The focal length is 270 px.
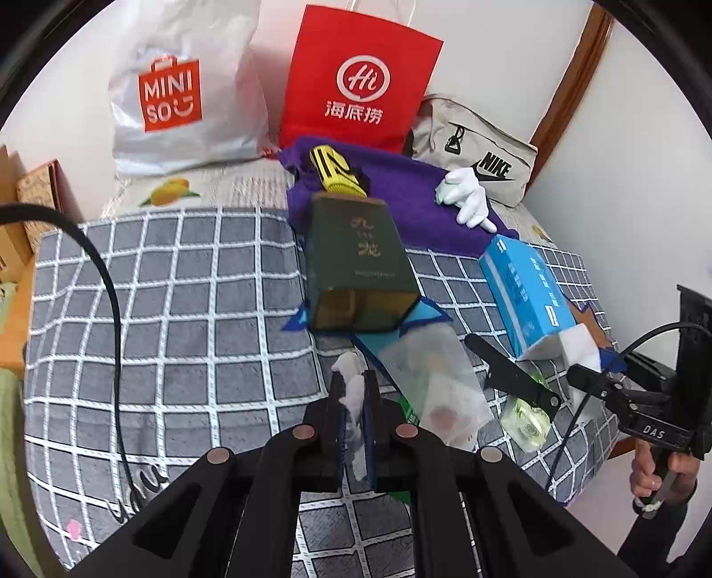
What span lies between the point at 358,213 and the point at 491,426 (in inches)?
9.21

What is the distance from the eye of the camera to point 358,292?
190 millimetres

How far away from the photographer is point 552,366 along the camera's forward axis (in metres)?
0.279

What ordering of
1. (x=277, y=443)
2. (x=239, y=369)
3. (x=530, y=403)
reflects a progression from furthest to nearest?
(x=530, y=403), (x=239, y=369), (x=277, y=443)

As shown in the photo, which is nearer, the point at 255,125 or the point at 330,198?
the point at 330,198

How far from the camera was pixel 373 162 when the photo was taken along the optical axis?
0.421 meters

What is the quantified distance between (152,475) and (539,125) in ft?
3.486

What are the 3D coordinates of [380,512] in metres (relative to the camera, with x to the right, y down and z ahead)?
(0.020, 0.143, 0.152)

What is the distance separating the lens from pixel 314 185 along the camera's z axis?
1.009ft

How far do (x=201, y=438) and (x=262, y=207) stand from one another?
0.242 metres

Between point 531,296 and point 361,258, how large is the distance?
0.201 m

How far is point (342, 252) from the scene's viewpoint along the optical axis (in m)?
0.202

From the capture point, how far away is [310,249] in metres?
0.222

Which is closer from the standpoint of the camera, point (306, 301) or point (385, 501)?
point (385, 501)

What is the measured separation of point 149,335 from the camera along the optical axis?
0.595 ft

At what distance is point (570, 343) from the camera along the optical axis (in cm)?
17.6

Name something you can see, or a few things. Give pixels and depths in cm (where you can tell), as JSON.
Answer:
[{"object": "red paper bag", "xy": [360, 89], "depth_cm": 33.2}, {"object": "white Miniso bag", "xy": [177, 102]}, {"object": "dark green tin", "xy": [356, 266], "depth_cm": 19.8}, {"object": "checked bedspread", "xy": [177, 311], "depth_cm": 20.1}, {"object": "crumpled white tissue", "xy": [351, 387], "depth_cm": 10.9}]

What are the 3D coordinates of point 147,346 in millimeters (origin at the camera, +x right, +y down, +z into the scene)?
(-166, 30, 176)
